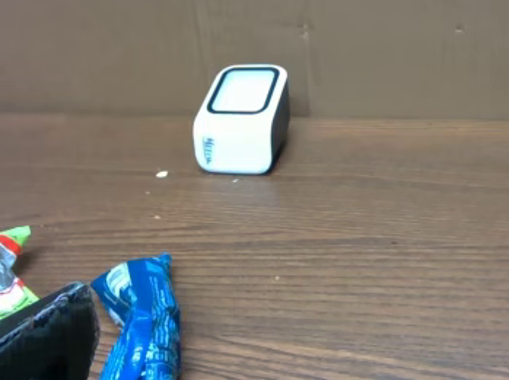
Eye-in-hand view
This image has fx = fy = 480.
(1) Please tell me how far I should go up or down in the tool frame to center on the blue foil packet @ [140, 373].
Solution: down 14.8 centimeters
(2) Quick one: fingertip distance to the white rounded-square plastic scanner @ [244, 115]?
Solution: 43.8 centimeters
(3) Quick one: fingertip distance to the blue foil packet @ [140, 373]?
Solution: 20.5 centimeters
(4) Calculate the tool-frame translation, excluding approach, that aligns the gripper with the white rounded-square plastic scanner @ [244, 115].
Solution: left 8.9 centimeters, down 12.4 centimeters
